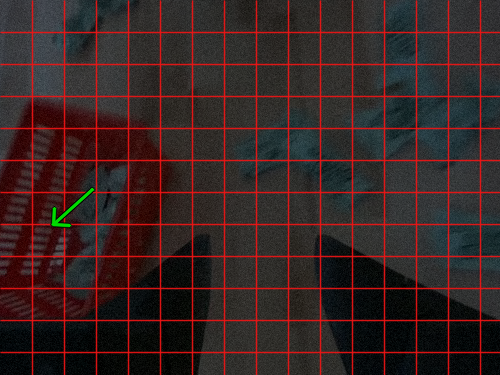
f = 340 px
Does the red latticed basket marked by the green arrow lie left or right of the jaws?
left
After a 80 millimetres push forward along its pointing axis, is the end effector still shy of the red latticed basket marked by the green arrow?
yes
